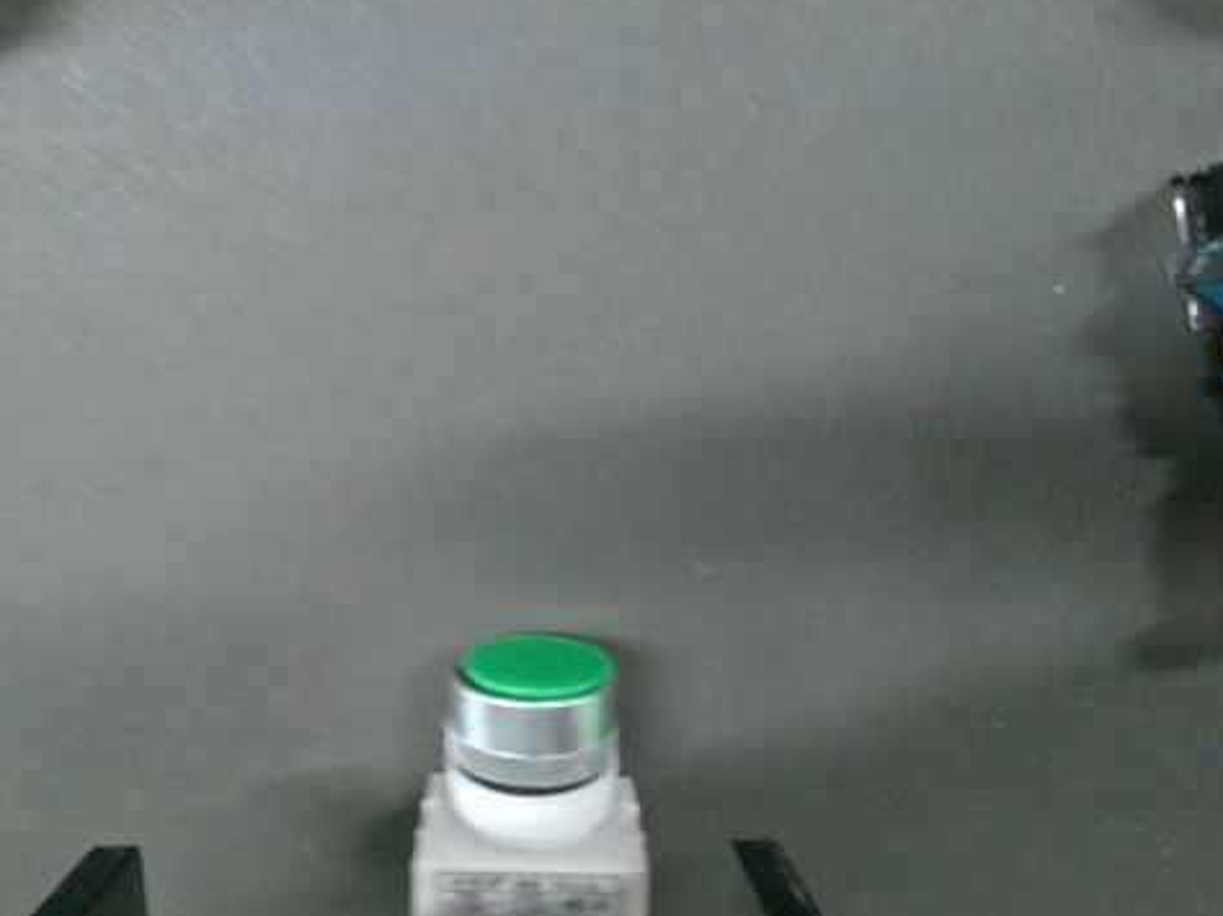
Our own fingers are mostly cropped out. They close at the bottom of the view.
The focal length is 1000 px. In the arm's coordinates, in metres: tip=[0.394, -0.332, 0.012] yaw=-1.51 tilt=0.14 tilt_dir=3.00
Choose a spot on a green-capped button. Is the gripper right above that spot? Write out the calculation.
Green-capped button: pixel (522, 664)
Where the gripper would land: (440, 910)
Error right in the image ≈ 0.014 m
Error up in the image ≈ 0.039 m
Image right, in the arm's axes = (cos(yaw), sin(yaw)) = (cos(-1.51), sin(-1.51)) = (0.061, -0.998)
Image up, in the arm's axes = (-sin(yaw), cos(yaw)) = (0.998, 0.061)
Move = error right × image right + error up × image up = 0.014 × (0.061, -0.998) + 0.039 × (0.998, 0.061) = (0.040, -0.012) m
Target = tip + move = (0.394, -0.332) + (0.040, -0.012) = (0.434, -0.344) m
Length of the move = √(0.040² + (-0.012)²) = 0.042 m
Lined up (within 0.02 m)? 0.042 ≥ 0.02, so no
